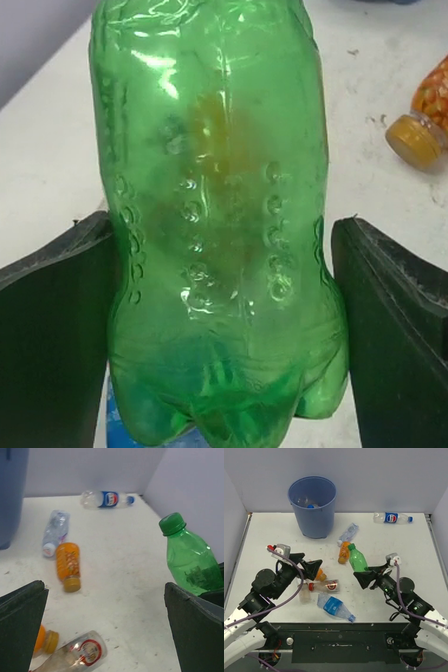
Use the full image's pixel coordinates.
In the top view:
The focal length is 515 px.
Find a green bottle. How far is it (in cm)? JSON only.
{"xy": [214, 141], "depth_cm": 10.8}
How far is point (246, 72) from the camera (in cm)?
11.0
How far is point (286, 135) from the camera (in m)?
0.113
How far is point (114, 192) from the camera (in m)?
0.115
